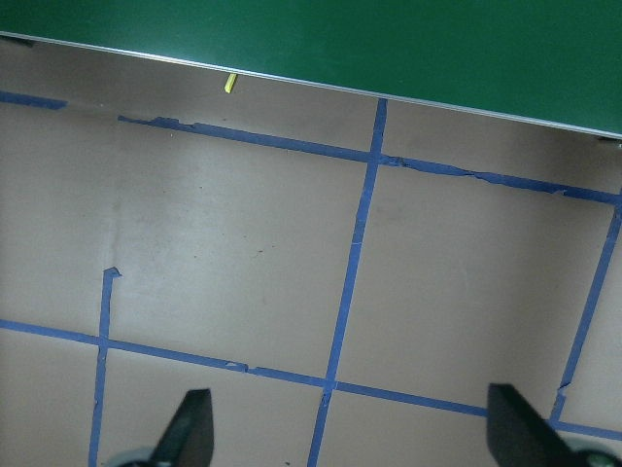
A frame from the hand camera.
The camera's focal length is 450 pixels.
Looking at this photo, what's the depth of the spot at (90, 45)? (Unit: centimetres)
35.7 centimetres
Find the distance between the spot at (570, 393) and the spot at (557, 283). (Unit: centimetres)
12.2 centimetres
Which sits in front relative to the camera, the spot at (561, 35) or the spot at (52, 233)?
The spot at (561, 35)
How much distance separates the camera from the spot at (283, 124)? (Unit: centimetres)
43.1 centimetres
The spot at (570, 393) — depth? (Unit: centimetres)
46.7 centimetres
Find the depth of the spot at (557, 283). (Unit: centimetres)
44.6 centimetres
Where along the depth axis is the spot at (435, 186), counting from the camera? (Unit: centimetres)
43.5 centimetres
